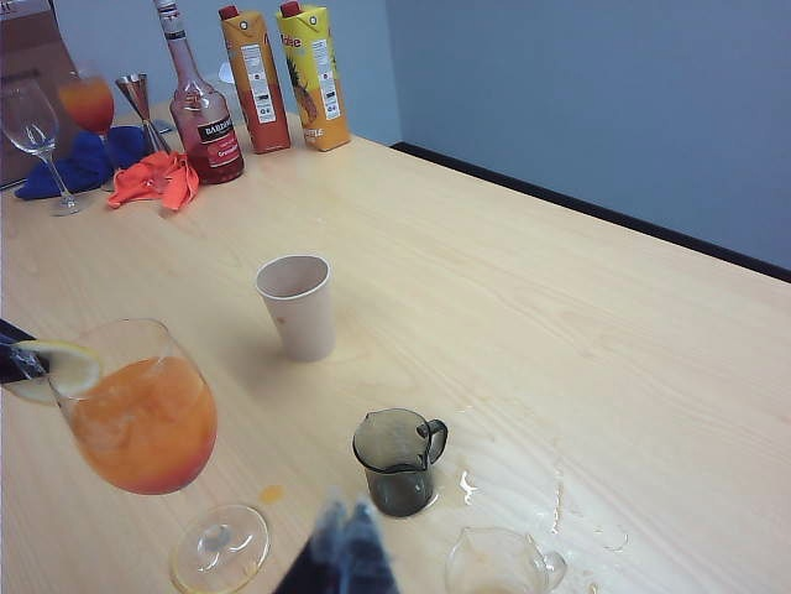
**Is the gripper going to be short of the beige paper cup even after moving 0.7 meters in the direction it points?**
no

**Is the gripper going to be short of the goblet even after moving 0.1 meters in the direction it points?**
yes

**Sideways, where's the goblet compared to the fingertips? Use m. Digits only. Use signs: + is left.**
0.138

**The beige paper cup sits on which side of the fingers, left or right?**
left

